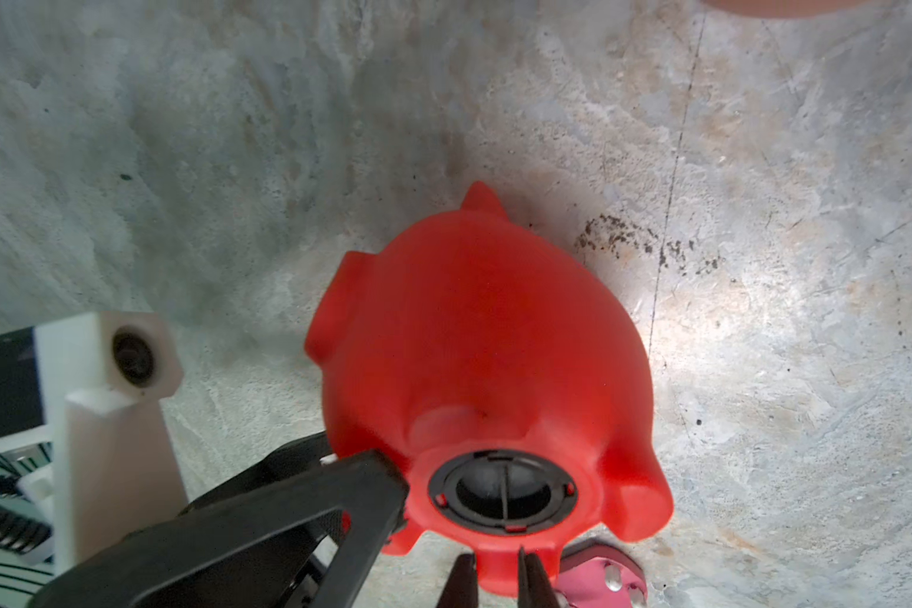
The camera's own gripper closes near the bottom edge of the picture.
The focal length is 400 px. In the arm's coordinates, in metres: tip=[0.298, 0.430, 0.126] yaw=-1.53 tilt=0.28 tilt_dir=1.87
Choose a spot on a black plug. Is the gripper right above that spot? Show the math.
Black plug: pixel (504, 489)
Spot straight below the gripper: (516, 482)
Error right in the image ~ -0.003 m
Error up in the image ~ -0.004 m
Image right, in the arm's axes = (cos(yaw), sin(yaw)) = (cos(-1.53), sin(-1.53)) = (0.041, -0.999)
Image up, in the arm's axes = (-sin(yaw), cos(yaw)) = (0.999, 0.041)
Move = error right * image right + error up * image up = -0.003 * (0.041, -0.999) + (-0.004) * (0.999, 0.041) = (-0.004, 0.003) m
New position = tip + move = (0.298, 0.430) + (-0.004, 0.003) = (0.294, 0.433) m
Distance to move = sqrt((-0.004)**2 + 0.003**2) = 0.005 m
Lined up (within 0.02 m)? 0.005 < 0.02, so yes
